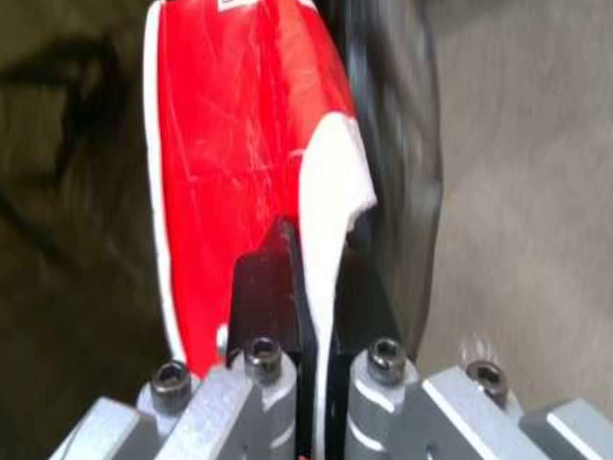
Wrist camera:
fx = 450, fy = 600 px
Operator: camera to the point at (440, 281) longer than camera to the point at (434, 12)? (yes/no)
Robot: no
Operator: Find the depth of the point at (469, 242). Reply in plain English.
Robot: I'd estimate 0.521 m.
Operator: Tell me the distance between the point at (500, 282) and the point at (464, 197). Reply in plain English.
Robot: Estimated: 0.085 m.
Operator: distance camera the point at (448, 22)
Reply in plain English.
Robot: About 0.663 m.
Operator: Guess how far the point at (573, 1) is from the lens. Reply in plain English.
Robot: Close to 0.659 m.
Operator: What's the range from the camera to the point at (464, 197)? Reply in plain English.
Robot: About 0.543 m.
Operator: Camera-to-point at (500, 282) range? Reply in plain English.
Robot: It's about 0.502 m away.
